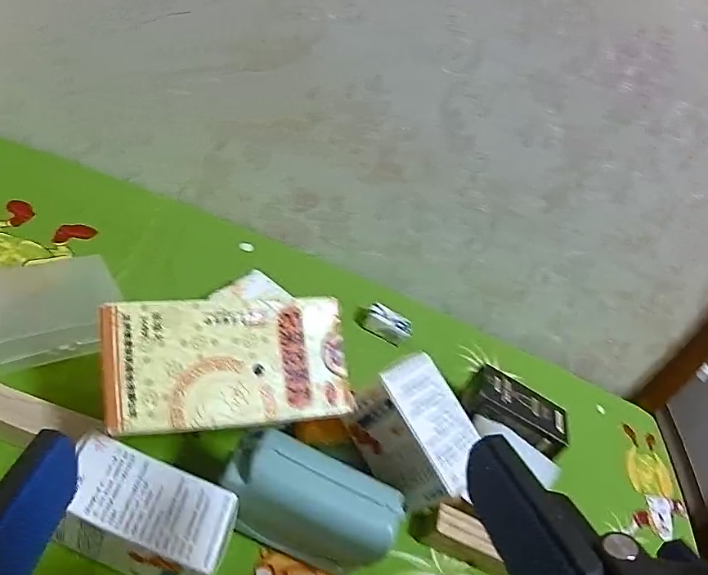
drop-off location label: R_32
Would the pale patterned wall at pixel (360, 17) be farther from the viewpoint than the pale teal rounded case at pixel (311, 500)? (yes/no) yes
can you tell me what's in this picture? a gripper is over a bright, cartoon-patterned surface cluttered with several small printed boxes, a rounded teal case and a clear plastic container.
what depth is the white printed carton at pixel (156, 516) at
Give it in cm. 16.2
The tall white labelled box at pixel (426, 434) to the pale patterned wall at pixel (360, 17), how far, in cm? 26.5
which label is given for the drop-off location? the drop-off location label is R_32.
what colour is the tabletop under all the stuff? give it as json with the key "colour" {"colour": "green"}
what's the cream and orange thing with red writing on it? a printed cardboard box
